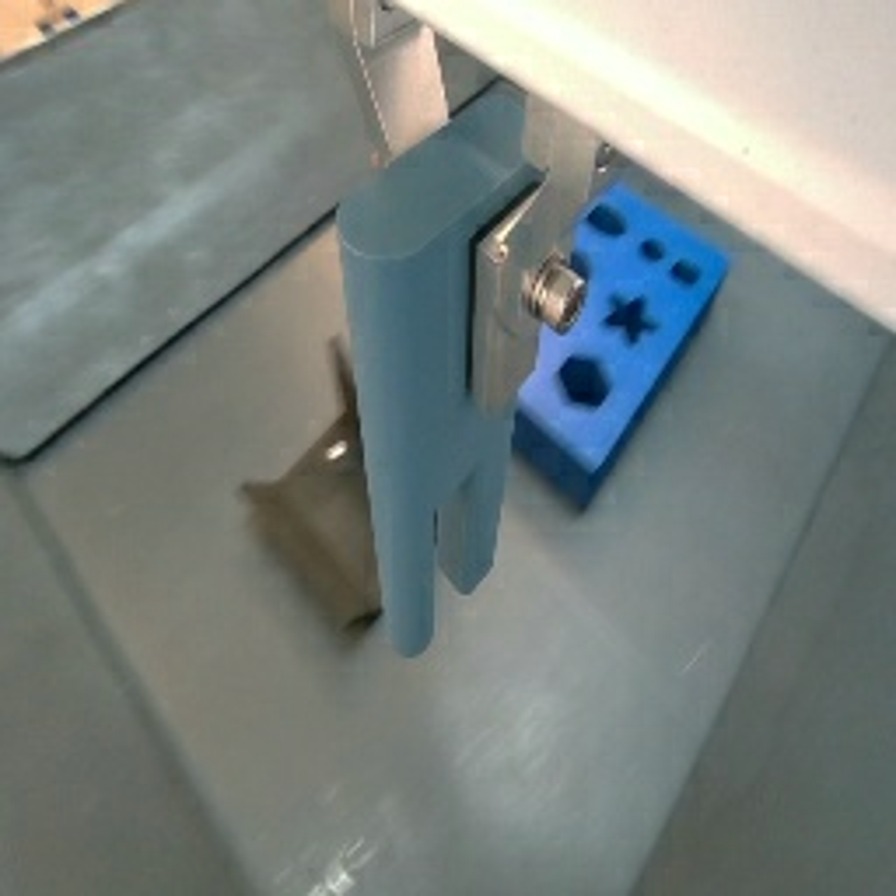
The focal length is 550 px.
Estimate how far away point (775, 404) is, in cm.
48.0
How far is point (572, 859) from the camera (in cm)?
33.0
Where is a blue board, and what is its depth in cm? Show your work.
Location: (652, 281)
Edge pixels: (525, 456), (671, 221)
Size in pixels = √((671 − 525)² + (456 − 221)²) = 277 px
True size ≈ 23.0 cm
Distance from the camera = focal length × true size ÷ size in pixels = 550 × 23.0 ÷ 277 = 45.7 cm
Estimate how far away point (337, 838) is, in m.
0.335
